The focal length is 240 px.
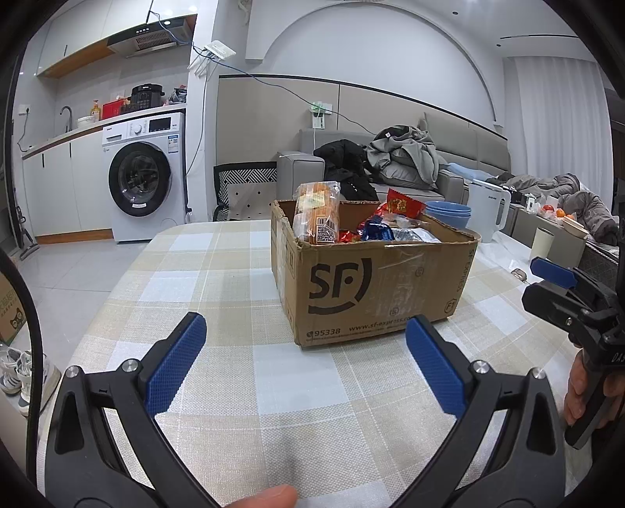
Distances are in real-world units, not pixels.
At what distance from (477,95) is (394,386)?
4.051m

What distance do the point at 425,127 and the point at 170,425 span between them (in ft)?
9.949

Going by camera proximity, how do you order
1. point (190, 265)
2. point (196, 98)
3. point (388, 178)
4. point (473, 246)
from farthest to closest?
point (388, 178), point (196, 98), point (190, 265), point (473, 246)

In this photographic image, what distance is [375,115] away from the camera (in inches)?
82.04

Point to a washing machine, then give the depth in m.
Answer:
(145, 180), 1.431 m

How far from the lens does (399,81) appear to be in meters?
2.004

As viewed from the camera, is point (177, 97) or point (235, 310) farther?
point (177, 97)

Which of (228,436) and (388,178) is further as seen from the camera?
(388,178)

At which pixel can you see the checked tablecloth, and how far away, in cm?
(219, 281), 36.4 cm

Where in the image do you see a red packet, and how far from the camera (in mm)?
(402,205), 334 mm

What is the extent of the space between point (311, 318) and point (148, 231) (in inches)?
74.08

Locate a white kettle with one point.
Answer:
[488, 211]

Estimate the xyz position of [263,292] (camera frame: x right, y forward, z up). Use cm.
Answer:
(-6.5, 34.7, -6.4)

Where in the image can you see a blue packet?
(377, 231)

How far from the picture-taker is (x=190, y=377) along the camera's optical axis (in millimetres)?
195

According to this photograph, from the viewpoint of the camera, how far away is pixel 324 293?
0.705 ft

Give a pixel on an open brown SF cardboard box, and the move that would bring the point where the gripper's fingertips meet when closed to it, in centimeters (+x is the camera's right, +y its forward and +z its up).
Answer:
(363,289), offset (5.5, 9.1, -0.3)

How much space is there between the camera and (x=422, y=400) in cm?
18.3

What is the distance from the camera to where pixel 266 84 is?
67.64 inches

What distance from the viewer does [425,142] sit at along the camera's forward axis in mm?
1994

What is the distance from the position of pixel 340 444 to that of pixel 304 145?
84.04 inches

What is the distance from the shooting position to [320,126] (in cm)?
197.6

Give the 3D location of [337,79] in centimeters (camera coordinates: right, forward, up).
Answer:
(29.6, 186.0, 165.0)
